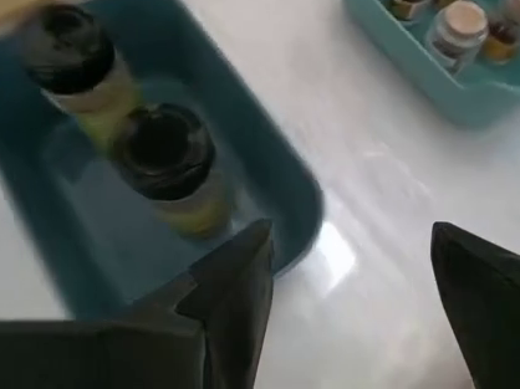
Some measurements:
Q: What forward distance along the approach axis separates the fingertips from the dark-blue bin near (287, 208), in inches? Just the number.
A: 6.0
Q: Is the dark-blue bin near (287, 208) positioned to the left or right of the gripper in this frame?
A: left
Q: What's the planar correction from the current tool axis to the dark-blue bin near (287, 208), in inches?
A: left by 1.2 / down by 2.6
